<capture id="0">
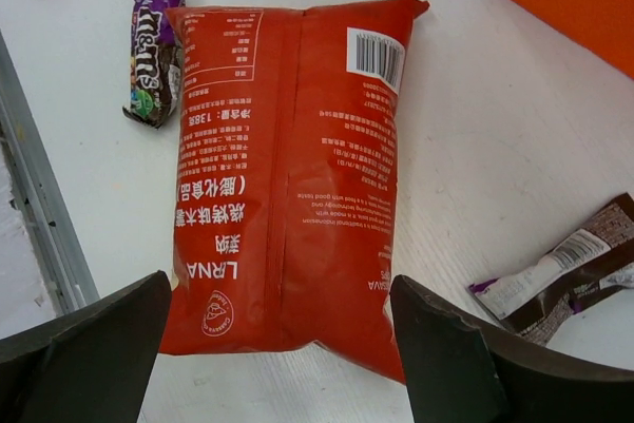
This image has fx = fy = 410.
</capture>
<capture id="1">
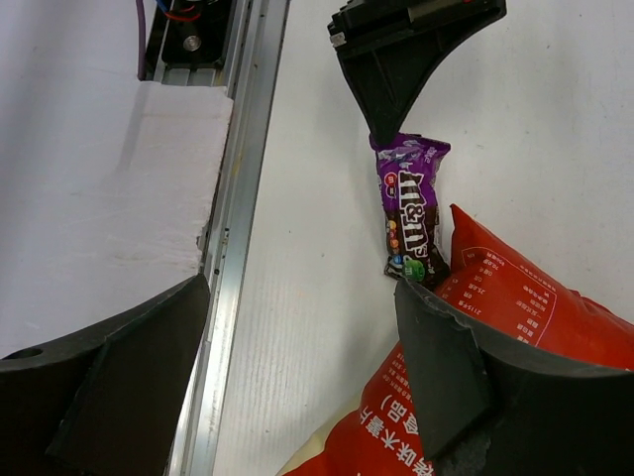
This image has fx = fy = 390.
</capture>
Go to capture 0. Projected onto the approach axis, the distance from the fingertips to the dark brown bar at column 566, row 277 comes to 5.9 cm.
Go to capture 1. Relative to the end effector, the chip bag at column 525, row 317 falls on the right.
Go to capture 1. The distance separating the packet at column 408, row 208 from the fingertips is 17.8 cm.
